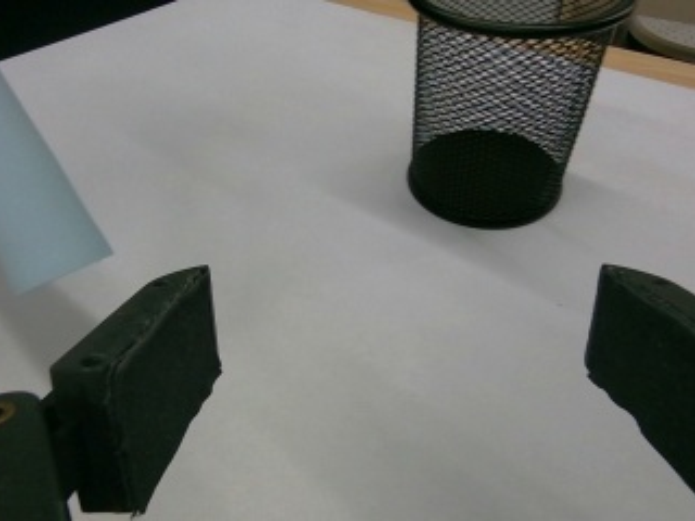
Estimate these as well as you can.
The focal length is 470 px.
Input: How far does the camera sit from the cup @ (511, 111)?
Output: Looks like 19.0 cm.
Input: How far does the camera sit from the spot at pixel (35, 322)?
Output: Looks like 21.0 cm.
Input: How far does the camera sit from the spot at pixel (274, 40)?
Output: Looks like 41.7 cm.
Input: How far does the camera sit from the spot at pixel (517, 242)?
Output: Looks like 22.5 cm.
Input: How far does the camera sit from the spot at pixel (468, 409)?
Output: Looks like 16.9 cm.
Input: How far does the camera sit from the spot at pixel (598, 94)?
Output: Looks like 31.8 cm.
